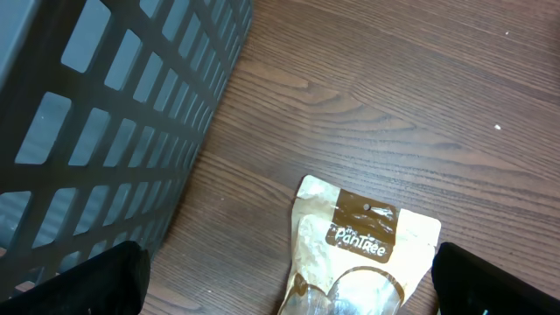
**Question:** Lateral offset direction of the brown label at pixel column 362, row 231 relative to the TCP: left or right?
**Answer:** right

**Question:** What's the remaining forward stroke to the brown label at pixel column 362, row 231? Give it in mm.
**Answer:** 166 millimetres

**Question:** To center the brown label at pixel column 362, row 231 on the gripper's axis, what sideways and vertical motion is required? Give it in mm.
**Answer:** 87 millimetres right / 130 millimetres down

